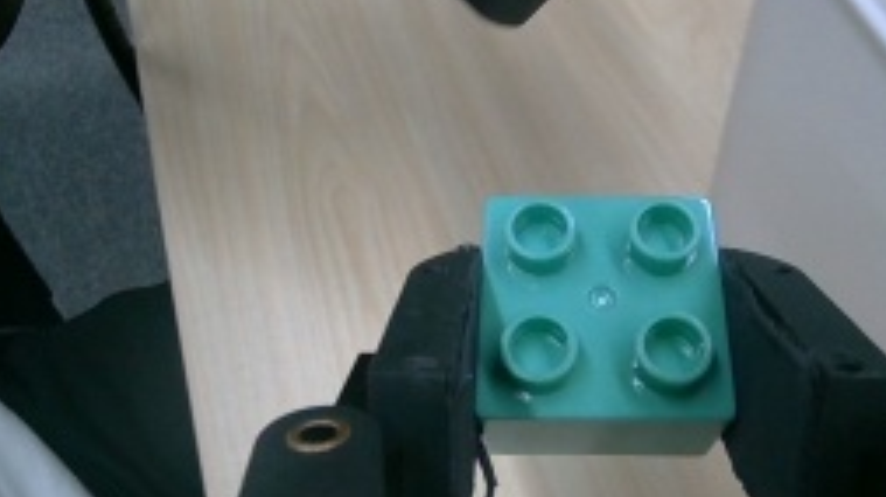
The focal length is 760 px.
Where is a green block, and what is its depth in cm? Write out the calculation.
Location: (604, 323)
Endpoints: (605, 197), (605, 453)
Size in pixels = 453 - 197 = 256 px
Real size ≈ 3.5 cm
Depth = focal length × real size / size in pixels = 760 × 3.5 / 256 = 10.4 cm
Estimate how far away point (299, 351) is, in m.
0.27
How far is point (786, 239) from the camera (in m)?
0.21
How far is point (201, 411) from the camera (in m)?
0.26
